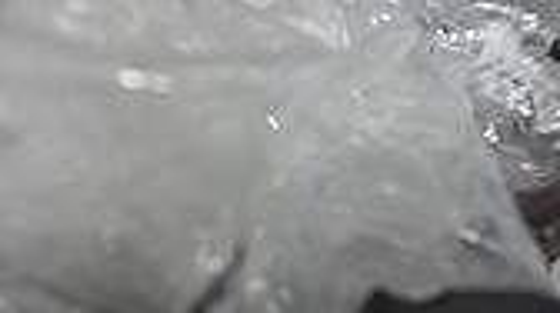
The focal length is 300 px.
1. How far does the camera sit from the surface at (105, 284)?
Approximately 14.6 centimetres.
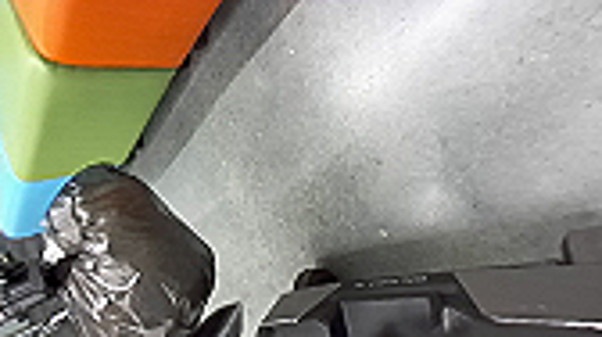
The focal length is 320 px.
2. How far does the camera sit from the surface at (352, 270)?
Approximately 84.3 centimetres.
